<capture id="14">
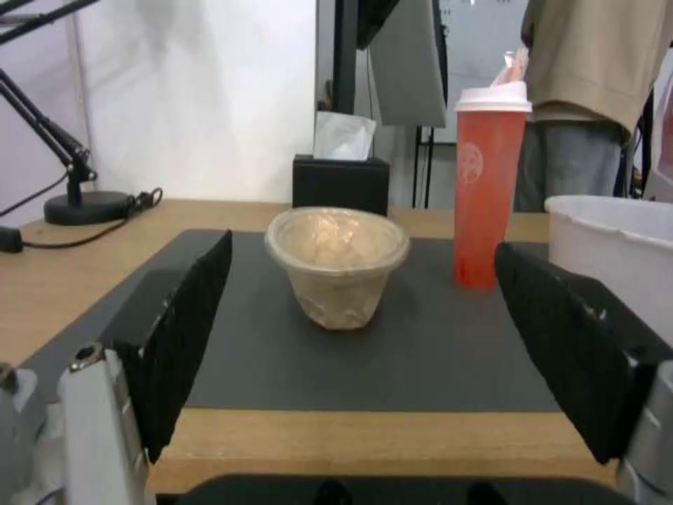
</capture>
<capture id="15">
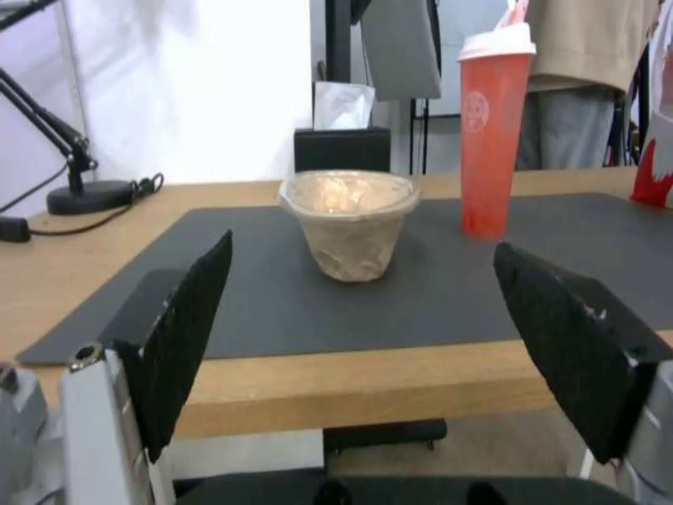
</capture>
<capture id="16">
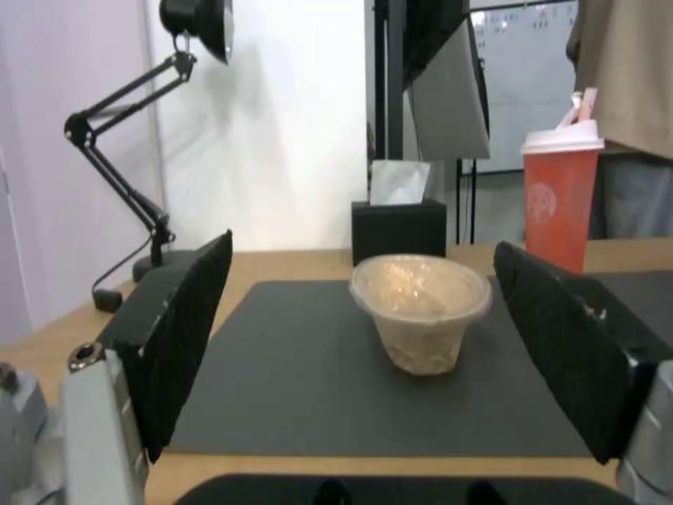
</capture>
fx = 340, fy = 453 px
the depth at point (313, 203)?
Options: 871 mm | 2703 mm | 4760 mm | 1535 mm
871 mm
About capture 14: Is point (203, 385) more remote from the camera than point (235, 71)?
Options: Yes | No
No
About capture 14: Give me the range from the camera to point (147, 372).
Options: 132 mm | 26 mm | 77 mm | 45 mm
77 mm
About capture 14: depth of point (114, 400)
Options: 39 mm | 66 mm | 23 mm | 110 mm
66 mm
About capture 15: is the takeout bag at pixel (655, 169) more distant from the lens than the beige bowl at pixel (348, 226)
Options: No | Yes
Yes
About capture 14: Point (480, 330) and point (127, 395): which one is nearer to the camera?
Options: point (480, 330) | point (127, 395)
point (127, 395)
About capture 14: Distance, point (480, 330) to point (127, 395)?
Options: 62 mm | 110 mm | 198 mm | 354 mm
354 mm
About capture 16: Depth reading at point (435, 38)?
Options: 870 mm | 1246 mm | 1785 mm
870 mm
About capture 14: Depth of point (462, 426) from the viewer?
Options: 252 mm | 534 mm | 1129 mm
252 mm
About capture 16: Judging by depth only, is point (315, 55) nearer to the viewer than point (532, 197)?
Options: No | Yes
No
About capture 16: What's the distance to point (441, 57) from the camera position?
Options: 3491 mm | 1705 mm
1705 mm
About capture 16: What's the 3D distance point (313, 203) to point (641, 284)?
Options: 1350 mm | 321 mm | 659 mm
659 mm
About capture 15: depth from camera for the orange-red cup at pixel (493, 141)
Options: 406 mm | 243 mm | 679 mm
406 mm
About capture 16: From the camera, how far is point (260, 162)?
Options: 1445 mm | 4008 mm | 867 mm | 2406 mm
867 mm
